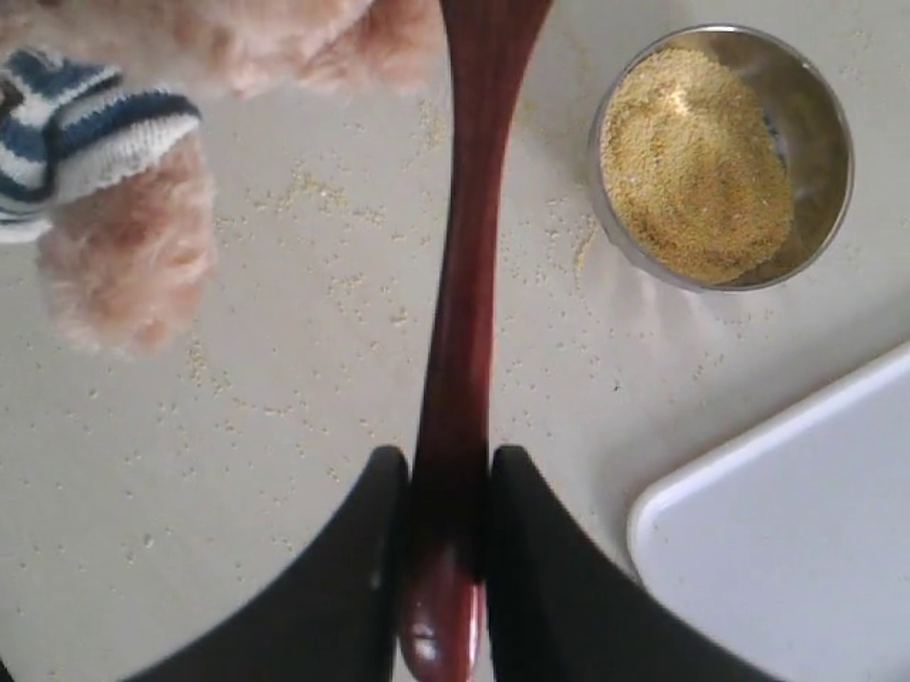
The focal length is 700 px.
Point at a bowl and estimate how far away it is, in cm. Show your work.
Position in the image: (804, 112)
Edge pixels: (589, 158), (852, 158)
Span in the image = 852 - 589 = 263 px
Physical span ≈ 13.7 cm
Distance = focal length × physical span / span in the image = 700 × 13.7 / 263 = 36.5 cm
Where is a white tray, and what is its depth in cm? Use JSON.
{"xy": [772, 540], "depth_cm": 41.4}
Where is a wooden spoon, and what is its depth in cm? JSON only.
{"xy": [491, 31], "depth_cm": 11.5}
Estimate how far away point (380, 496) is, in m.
0.096
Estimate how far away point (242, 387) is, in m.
0.390
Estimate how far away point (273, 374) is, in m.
0.392
